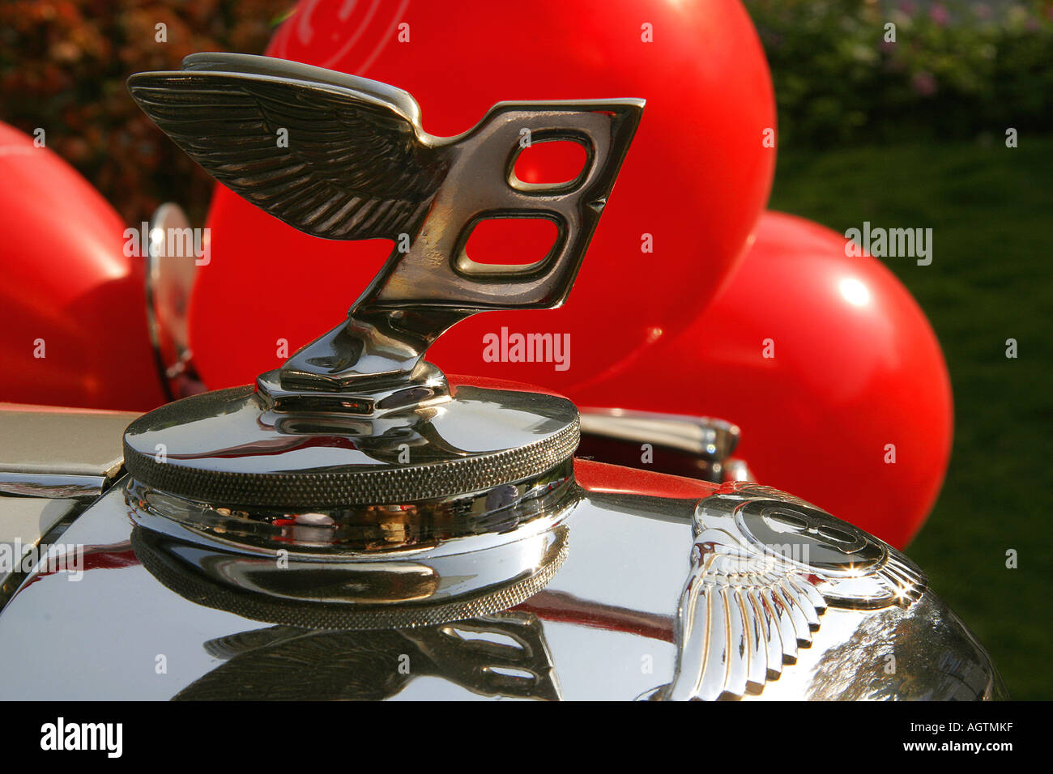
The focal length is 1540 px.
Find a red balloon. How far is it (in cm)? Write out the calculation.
Position in the image: (813, 377)
Edges: (705, 311), (946, 465)
Apparent size = √((946 − 705)² + (465 − 311)²) = 286 px
Physical size ≈ 17.0 cm
Depth = focal length × physical size ÷ apparent size = 1540 × 17.0 ÷ 286 = 91.5 cm
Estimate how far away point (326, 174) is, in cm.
47.1
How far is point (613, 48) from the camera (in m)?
0.748
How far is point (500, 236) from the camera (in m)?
0.757
